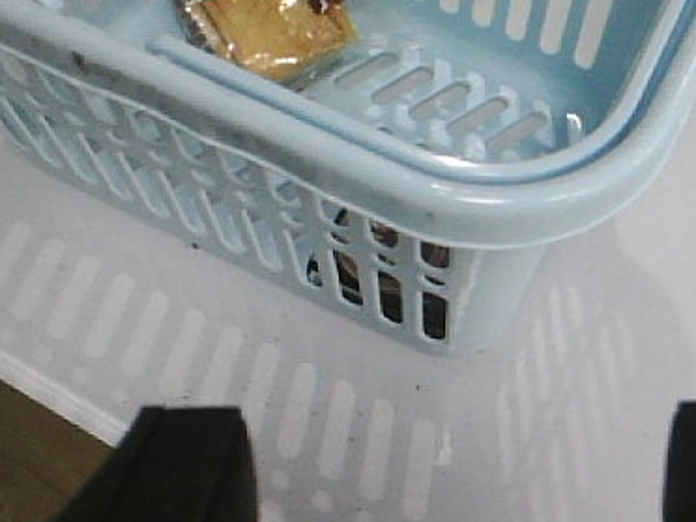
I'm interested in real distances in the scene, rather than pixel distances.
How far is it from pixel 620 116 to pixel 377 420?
19.8 centimetres

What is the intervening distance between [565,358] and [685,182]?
120mm

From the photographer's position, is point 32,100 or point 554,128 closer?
point 32,100

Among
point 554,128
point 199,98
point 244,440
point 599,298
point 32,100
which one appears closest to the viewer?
point 244,440

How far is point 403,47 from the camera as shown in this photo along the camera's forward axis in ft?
1.62

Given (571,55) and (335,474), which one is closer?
(335,474)

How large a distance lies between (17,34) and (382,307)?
0.586 feet

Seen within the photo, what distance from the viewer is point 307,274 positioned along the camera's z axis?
1.322 ft

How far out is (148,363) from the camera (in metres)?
0.42

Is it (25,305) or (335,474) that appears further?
(25,305)

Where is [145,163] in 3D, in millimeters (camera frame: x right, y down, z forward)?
(-80, -39, 375)

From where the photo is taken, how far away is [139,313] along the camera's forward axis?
1.408 ft

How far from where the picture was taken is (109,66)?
25.9cm

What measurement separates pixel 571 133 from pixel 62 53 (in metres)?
0.28

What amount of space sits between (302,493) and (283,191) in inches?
5.03

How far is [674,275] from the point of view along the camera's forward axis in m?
0.43

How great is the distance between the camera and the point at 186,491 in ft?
0.32

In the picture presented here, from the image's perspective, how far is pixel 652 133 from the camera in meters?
0.24

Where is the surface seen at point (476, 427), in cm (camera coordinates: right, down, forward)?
(5.5, 7.2, 39.7)

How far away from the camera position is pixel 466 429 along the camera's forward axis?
39.7 centimetres

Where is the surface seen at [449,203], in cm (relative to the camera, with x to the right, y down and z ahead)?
(2.6, -1.5, 23.4)

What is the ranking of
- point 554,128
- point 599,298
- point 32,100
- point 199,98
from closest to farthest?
point 199,98 < point 32,100 < point 599,298 < point 554,128

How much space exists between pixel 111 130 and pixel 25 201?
0.12 metres
